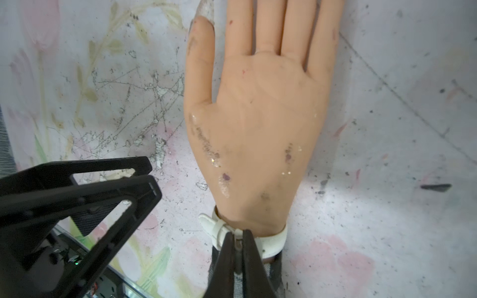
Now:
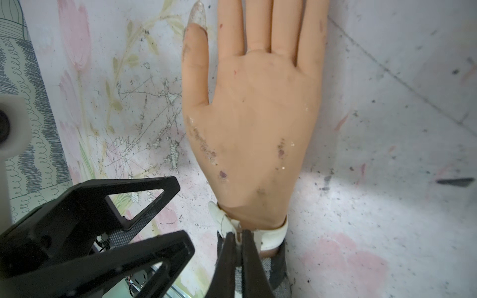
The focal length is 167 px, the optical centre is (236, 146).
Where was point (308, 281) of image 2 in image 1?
[298, 283]
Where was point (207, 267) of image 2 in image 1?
[189, 275]
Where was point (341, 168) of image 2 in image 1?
[338, 173]
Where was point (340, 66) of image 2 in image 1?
[343, 76]
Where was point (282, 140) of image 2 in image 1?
[290, 145]
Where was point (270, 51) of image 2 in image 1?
[279, 54]
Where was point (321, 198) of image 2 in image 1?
[316, 201]
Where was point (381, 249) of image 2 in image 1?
[369, 249]
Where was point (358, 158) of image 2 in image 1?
[354, 164]
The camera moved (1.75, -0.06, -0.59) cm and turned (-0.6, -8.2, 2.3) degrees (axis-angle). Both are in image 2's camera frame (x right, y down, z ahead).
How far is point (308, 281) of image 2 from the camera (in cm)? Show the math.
In image 1: (298, 283)
Lens distortion: small, but non-square pixels can throw off triangulation
Depth by eye ~ 14.6 cm
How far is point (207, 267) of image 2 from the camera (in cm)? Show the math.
In image 1: (189, 275)
Lens distortion: small, but non-square pixels can throw off triangulation
Depth by eye ~ 22.2 cm
